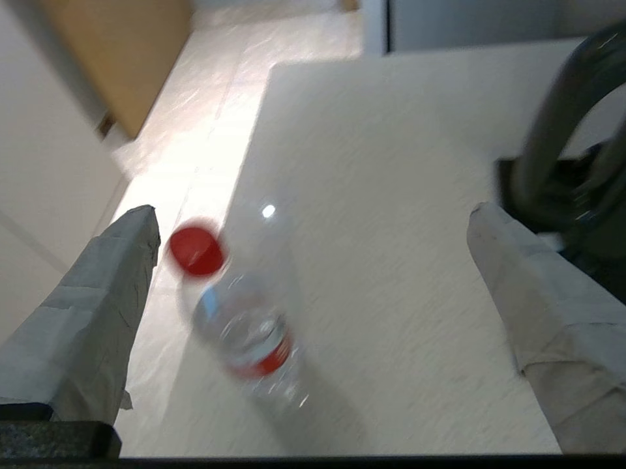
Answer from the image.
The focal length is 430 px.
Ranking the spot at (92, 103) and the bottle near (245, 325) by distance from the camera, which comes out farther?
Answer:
the spot at (92, 103)
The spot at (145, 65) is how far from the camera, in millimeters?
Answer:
approximately 2434 millimeters
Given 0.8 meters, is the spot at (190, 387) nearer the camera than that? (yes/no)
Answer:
yes
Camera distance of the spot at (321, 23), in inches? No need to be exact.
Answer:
approximately 105 inches
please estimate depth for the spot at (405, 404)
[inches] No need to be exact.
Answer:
approximately 15 inches
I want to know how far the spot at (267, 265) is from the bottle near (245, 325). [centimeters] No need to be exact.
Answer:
approximately 20 centimeters
